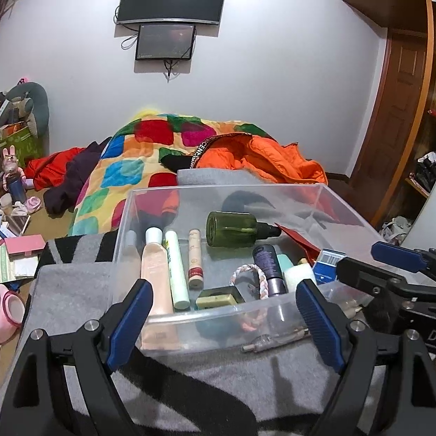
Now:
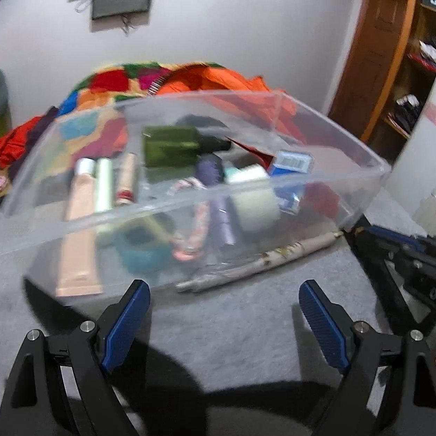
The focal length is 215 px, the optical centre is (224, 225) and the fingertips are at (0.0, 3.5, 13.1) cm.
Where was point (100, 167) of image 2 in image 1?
[168, 238]
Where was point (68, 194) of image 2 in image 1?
[141, 261]
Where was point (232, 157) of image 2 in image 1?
[279, 240]
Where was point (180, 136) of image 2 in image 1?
[241, 223]
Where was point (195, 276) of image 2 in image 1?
[256, 341]
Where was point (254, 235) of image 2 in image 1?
[301, 315]
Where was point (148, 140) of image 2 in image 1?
[214, 223]
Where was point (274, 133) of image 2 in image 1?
[312, 216]
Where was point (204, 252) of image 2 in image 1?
[263, 325]
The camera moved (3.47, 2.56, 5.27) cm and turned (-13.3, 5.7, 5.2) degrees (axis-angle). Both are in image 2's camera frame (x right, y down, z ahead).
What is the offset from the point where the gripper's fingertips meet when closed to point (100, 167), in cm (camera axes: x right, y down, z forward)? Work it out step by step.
In image 1: (168, 238)
Lens distortion: too large to triangulate
Depth by eye ≈ 18.6 cm
Right of the camera ≈ -12.6 cm
Down from the camera ≈ -5.9 cm
Offset = (right, down, depth) − fingertips = (-12.6, -5.9, 18.6) − (0.0, 3.5, 13.1) = (-12.6, -9.4, 5.5) cm
Would the fingertips close on that exact spot? no
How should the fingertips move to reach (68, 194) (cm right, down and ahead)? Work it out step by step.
In image 1: (141, 261)
Lens distortion: too large to triangulate
Depth by eye ≈ 16.4 cm
Right of the camera ≈ -15.0 cm
Down from the camera ≈ -2.9 cm
Offset = (right, down, depth) − fingertips = (-15.0, -2.9, 16.4) − (0.0, 3.5, 13.1) = (-15.0, -6.4, 3.3) cm
Would the fingertips close on that exact spot? no
